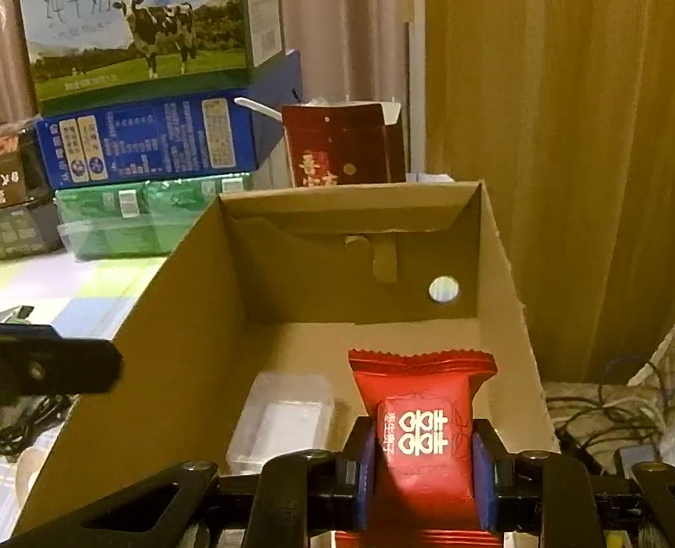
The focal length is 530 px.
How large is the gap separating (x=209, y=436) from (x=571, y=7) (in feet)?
2.101

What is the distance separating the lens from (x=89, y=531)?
0.065 meters

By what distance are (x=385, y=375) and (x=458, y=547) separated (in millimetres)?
52

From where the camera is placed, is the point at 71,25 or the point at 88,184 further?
the point at 88,184

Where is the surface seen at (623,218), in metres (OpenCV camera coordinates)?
(0.434, -0.090, 0.738)

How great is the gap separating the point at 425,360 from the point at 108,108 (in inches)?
20.19

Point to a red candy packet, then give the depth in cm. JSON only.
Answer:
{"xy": [422, 439], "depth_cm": 12.7}

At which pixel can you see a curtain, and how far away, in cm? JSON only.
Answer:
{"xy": [588, 60], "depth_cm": 61.9}

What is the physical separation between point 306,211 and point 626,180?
53.9cm

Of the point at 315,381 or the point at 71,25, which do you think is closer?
the point at 315,381

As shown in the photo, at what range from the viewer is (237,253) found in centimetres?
44.4

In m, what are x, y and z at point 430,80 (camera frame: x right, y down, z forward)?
(0.115, -0.255, 0.666)

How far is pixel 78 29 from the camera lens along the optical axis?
479 mm

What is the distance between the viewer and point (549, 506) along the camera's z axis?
7.2 cm

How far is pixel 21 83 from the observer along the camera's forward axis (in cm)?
147.4

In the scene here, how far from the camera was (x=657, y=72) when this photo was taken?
61.1 centimetres

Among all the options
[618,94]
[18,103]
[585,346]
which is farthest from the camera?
[18,103]

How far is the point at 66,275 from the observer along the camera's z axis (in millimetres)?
612

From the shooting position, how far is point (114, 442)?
0.846 feet
